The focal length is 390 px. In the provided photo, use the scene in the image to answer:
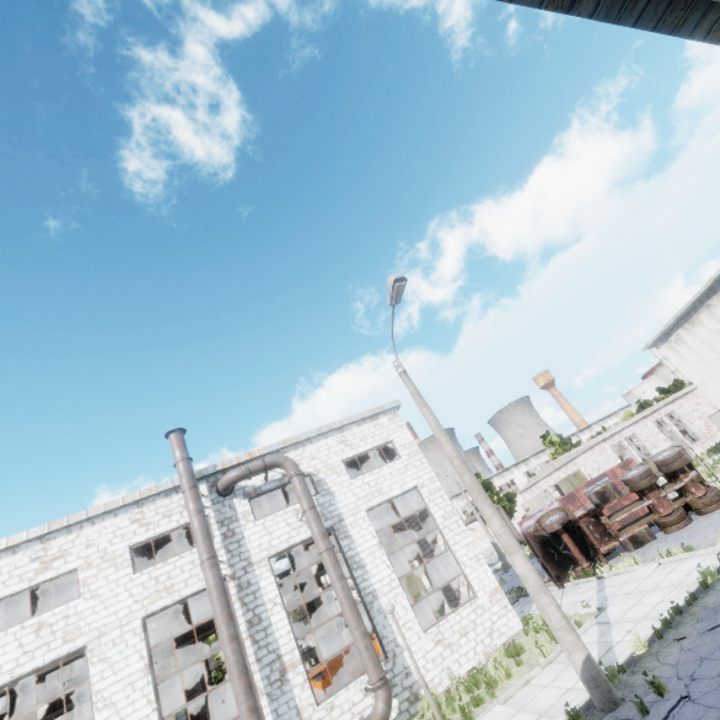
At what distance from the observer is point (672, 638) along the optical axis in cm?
881

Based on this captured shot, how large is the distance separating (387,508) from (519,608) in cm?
891

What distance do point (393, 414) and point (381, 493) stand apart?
431 centimetres

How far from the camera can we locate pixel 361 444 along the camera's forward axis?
19596 mm

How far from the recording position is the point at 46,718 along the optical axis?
24.1m

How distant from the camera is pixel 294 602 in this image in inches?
2772

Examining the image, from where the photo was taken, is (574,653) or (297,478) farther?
(297,478)

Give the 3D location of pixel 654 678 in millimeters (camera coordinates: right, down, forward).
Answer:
(5570, 6022, 7255)

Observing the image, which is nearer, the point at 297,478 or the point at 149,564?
the point at 297,478

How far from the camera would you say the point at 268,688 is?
13532mm

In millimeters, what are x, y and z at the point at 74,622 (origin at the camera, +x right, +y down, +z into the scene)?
(-9623, 8877, 13652)

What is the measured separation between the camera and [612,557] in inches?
731

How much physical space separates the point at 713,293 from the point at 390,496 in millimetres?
21236

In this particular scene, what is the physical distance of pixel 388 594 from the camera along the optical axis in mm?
15893

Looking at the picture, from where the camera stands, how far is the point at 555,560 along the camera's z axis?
1853 cm

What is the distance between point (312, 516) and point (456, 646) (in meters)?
7.50

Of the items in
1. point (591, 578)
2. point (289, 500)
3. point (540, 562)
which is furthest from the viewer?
point (289, 500)

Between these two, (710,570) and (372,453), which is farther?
(372,453)

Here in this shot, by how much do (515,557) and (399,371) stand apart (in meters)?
5.55

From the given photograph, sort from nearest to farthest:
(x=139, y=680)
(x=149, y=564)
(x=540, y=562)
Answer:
(x=139, y=680) → (x=540, y=562) → (x=149, y=564)

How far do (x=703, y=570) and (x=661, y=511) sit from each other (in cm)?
804

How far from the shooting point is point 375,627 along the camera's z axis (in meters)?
15.2

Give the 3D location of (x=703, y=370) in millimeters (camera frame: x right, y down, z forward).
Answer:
(20488, 633, 22732)
